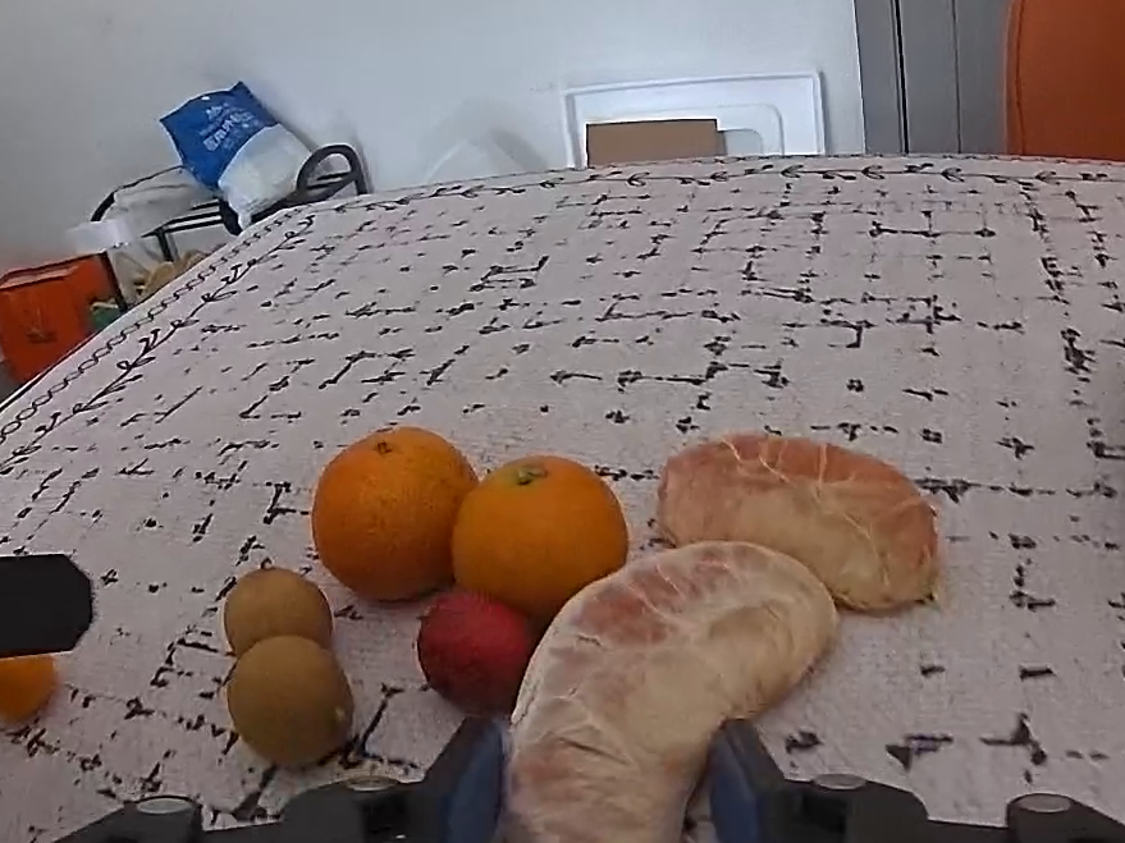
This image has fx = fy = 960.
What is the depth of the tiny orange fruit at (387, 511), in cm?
22.8
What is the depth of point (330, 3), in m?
1.654
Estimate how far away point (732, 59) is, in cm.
154.5
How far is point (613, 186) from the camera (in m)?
0.462
